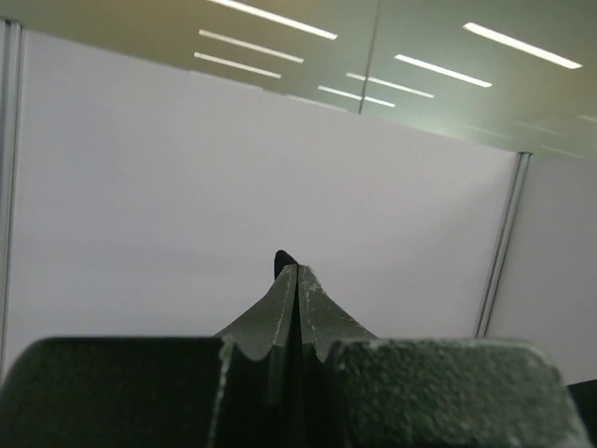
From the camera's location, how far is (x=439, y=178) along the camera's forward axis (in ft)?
3.102

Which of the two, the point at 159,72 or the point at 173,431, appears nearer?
the point at 173,431

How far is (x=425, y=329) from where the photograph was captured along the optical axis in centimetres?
103.1

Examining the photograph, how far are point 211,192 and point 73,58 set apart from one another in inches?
13.42

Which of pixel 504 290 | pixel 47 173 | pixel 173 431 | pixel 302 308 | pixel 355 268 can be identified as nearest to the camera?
pixel 173 431

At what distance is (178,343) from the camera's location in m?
0.034

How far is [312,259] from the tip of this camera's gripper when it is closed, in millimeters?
729

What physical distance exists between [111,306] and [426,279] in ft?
2.547

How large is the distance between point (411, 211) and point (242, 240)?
1.434ft

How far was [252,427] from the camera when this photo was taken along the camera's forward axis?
4.9cm

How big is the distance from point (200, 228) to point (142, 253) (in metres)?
0.127

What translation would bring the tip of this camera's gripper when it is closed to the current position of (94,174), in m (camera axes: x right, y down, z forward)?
(-0.394, -0.124, 0.548)

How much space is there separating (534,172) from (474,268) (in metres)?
0.319

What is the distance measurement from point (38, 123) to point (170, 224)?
291mm

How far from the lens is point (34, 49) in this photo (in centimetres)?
63.0

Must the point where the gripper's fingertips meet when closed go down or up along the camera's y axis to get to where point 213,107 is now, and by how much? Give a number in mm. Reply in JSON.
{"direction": "up", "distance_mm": 265}

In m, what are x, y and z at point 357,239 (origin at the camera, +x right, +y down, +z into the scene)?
(0.140, 0.023, 0.905)

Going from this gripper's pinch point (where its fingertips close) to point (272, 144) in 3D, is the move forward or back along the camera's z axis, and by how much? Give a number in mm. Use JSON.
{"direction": "forward", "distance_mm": 644}

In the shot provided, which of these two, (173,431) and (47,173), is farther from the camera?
(47,173)

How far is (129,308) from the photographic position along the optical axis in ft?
2.516

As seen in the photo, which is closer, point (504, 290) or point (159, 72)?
point (159, 72)

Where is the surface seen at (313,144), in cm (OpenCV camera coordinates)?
(2.9, -19.2, 82.2)

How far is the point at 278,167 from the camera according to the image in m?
0.807

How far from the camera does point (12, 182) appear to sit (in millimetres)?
647

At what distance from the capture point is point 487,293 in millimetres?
1076

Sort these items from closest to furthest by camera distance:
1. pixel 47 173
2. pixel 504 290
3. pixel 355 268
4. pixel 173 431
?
pixel 173 431, pixel 47 173, pixel 355 268, pixel 504 290

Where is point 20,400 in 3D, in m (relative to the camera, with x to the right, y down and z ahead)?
(-0.024, 0.015, 0.031)
